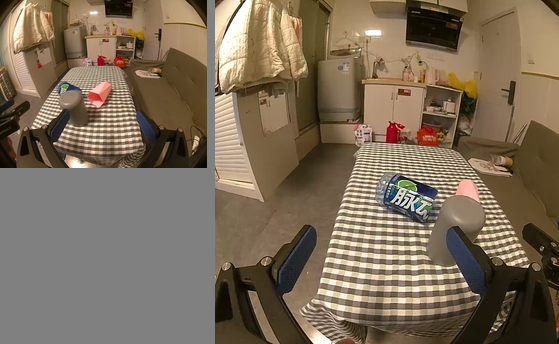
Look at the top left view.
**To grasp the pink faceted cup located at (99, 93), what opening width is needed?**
About 5.9 cm

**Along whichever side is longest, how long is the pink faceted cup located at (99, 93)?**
About 10.8 cm

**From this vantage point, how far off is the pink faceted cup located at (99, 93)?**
About 26.3 cm

